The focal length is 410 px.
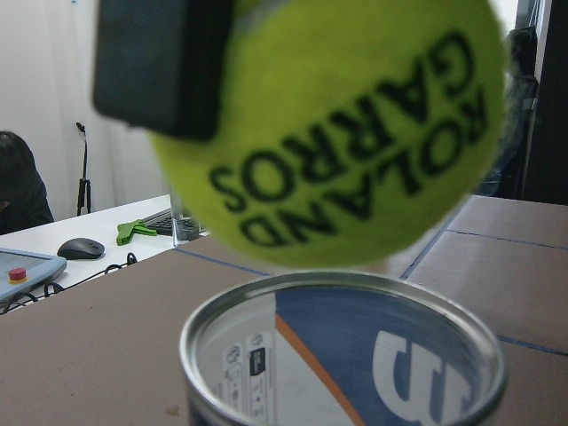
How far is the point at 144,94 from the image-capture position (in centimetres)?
11.3

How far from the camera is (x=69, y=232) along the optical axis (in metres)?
1.17

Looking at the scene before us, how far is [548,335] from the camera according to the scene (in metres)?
0.48

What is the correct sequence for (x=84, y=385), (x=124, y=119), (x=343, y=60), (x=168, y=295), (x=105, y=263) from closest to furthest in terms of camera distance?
(x=343, y=60)
(x=124, y=119)
(x=84, y=385)
(x=168, y=295)
(x=105, y=263)

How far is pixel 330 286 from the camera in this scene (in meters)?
0.17

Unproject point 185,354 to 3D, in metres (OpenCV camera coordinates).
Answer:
(-0.034, 0.048, 0.141)

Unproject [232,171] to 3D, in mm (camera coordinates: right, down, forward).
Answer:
(-14, -12, 110)

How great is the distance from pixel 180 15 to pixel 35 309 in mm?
558

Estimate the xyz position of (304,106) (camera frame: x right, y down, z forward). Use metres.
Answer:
(0.005, -0.027, 0.103)

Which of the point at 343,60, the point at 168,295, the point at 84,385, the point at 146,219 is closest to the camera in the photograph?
the point at 343,60

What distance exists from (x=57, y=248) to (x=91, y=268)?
0.19 metres

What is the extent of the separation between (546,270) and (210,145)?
0.72 meters

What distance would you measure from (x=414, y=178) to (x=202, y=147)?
5.8cm

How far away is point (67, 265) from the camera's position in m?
0.94

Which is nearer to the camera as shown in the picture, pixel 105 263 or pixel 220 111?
pixel 220 111

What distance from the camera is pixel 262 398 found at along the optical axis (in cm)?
14.6

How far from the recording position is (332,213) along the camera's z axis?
0.12 m

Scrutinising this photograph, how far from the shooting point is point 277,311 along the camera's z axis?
165 millimetres

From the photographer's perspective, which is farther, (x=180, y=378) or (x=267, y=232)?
(x=180, y=378)

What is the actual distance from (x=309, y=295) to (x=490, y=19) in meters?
0.11

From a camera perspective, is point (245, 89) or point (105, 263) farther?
point (105, 263)

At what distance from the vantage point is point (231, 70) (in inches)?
4.09

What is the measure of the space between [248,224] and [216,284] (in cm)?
51.4
